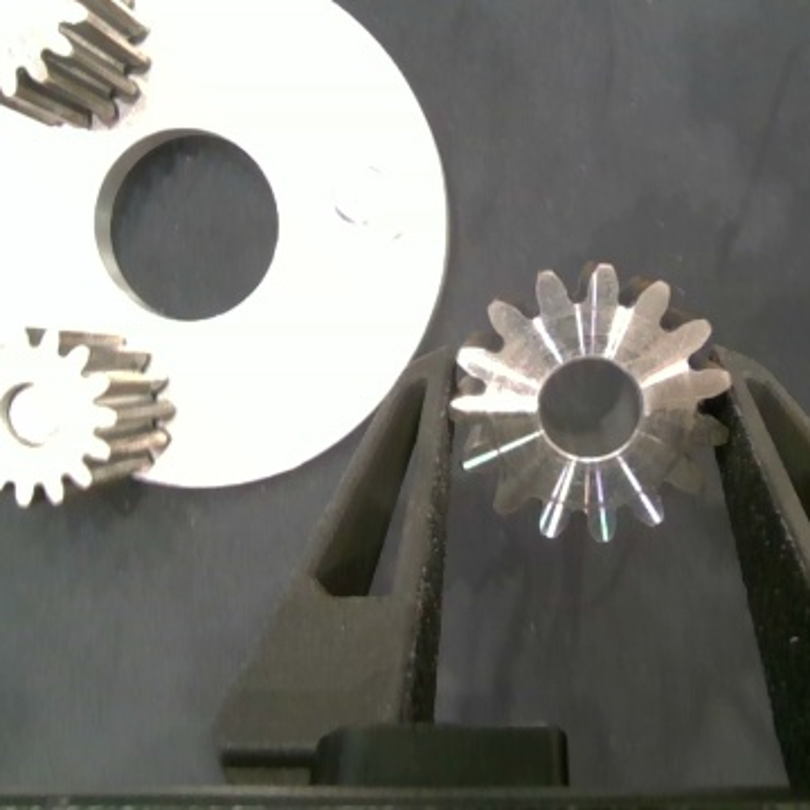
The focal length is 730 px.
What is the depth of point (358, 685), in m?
0.067
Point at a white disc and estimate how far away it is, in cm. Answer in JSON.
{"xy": [273, 77], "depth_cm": 19.2}
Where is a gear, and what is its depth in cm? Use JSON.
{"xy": [59, 406], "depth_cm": 17.1}
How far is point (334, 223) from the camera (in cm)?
19.3
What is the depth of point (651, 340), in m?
0.106
